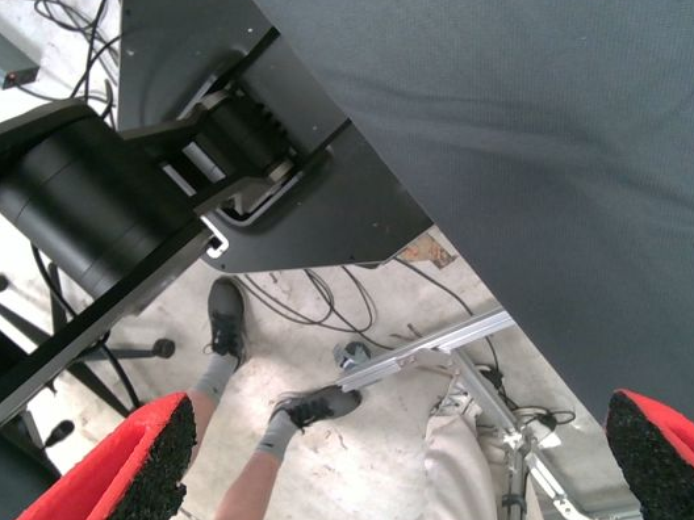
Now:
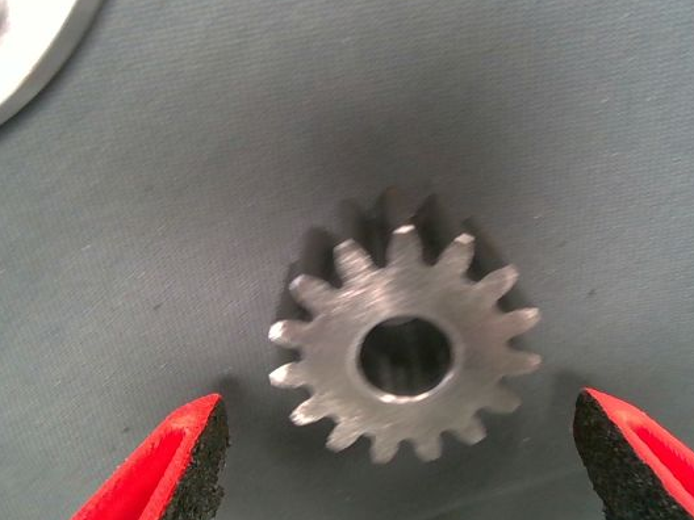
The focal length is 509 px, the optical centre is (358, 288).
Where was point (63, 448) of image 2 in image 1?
out of view
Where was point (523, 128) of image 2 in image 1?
out of view
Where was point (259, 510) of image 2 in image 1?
out of view
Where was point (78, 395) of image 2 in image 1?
out of view
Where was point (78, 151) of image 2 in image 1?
out of view
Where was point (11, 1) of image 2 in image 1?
out of view
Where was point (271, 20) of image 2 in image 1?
out of view
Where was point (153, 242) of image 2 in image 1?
out of view
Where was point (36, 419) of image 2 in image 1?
out of view
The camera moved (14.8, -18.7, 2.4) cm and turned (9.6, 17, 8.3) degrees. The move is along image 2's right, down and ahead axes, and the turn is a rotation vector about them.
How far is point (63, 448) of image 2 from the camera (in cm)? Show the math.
Match in image 1: out of view, so can't triangulate
Depth by eye: about 11.4 cm
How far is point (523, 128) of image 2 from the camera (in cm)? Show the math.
Match in image 1: out of view, so can't triangulate
Depth by eye: about 8.9 cm
